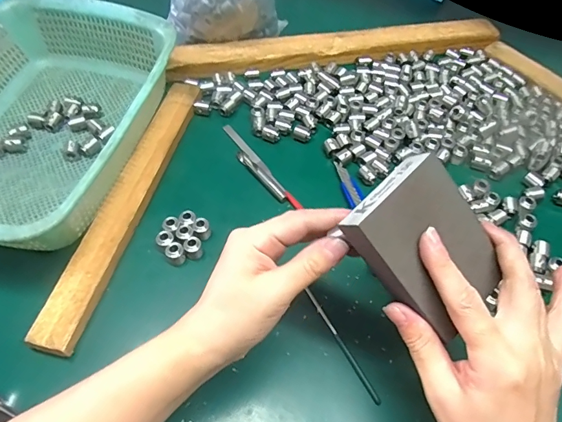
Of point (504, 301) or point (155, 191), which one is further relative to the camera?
point (155, 191)

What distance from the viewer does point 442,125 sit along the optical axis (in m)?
0.479

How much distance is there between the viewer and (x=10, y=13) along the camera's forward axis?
47.4 centimetres

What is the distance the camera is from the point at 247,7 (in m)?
0.498

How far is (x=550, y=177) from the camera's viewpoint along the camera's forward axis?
1.462 feet

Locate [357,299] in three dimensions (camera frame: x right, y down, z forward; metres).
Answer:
(0.068, 0.079, 0.373)

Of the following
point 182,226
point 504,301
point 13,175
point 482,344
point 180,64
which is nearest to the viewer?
point 482,344

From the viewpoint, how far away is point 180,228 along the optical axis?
0.391 m

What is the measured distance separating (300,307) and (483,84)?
37.6cm

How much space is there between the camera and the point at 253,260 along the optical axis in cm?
25.3

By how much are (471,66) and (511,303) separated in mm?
398

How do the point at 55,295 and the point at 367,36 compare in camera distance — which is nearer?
the point at 55,295

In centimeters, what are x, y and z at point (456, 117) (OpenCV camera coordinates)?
(20.0, -10.7, 47.7)

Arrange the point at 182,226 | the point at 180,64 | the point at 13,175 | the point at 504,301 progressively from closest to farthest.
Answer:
the point at 504,301 < the point at 182,226 < the point at 13,175 < the point at 180,64

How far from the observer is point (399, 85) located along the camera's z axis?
52.1 cm

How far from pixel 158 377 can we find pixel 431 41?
1.705ft

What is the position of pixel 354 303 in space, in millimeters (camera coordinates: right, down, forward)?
(65, 82, 371)

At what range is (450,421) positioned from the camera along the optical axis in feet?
0.781

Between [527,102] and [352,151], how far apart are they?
0.234 meters

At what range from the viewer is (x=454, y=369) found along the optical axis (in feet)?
0.811

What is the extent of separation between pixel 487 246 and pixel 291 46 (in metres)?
0.378

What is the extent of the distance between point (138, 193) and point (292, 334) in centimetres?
20.2

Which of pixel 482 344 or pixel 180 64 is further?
pixel 180 64
